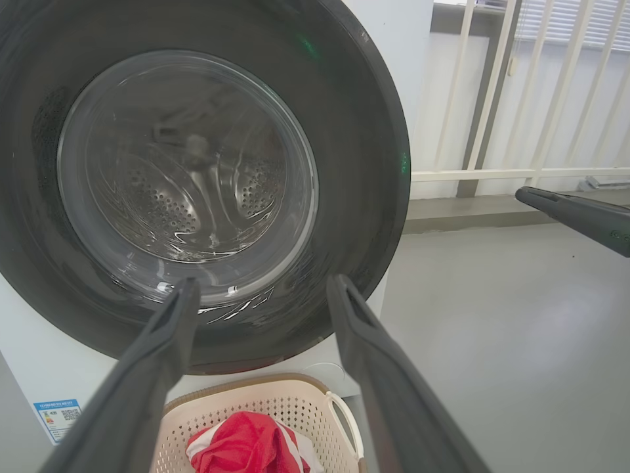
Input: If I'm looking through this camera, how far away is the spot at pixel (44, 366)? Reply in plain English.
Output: Estimated at 42 centimetres.
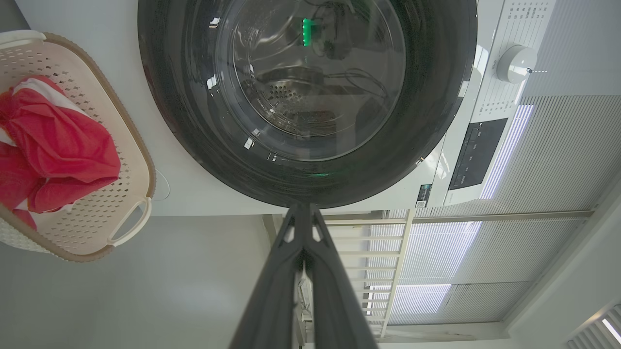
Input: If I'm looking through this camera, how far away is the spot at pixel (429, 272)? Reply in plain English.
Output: Estimated at 238 centimetres.
